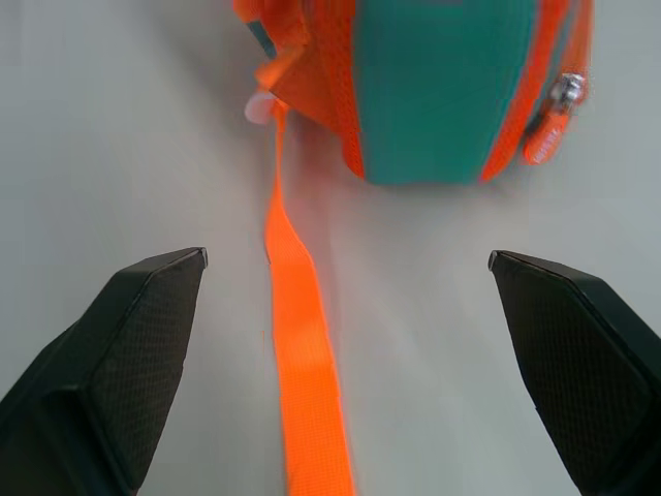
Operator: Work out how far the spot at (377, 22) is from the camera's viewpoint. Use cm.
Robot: The depth is 11.1cm.
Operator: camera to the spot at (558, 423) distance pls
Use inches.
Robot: 2.8in.
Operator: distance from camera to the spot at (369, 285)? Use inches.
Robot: About 6.4in.
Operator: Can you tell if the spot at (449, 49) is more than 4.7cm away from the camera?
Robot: Yep.
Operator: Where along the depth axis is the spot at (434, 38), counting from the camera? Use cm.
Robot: 11.3cm.
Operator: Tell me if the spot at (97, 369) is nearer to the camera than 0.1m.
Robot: Yep.
